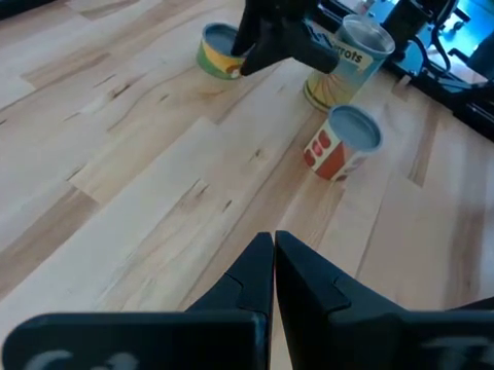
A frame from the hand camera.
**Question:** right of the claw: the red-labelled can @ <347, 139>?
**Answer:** Yes.

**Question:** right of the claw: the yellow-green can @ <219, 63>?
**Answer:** No.

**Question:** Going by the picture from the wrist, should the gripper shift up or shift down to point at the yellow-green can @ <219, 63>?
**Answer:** I'd say up.

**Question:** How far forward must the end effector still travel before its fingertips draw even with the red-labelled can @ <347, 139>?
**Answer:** 23.2 cm along the approach axis.

